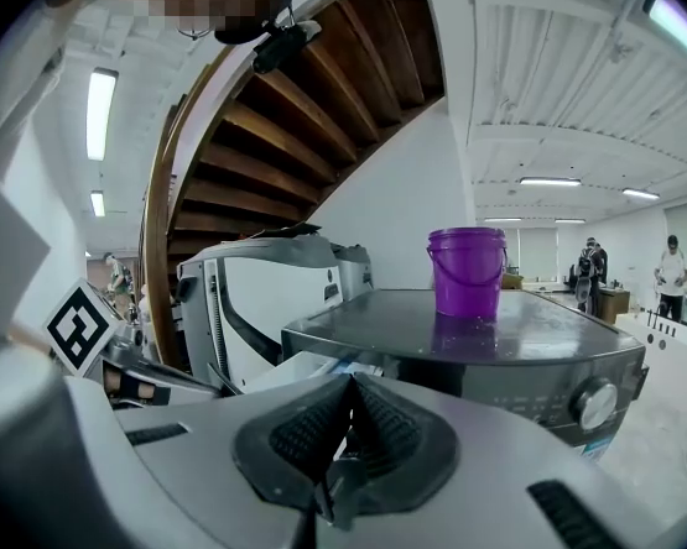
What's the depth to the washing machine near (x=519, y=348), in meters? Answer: 0.16 m.
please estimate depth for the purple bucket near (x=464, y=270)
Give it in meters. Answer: 0.31 m.
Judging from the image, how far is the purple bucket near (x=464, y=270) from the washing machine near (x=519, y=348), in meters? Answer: 0.18 m.
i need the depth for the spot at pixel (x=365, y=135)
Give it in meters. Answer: 1.43 m.
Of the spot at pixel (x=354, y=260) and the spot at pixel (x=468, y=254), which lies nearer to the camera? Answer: The spot at pixel (x=468, y=254).
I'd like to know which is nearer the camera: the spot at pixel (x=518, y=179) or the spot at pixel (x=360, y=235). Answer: The spot at pixel (x=360, y=235).
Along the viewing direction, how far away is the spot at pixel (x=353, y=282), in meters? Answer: 1.25 m.
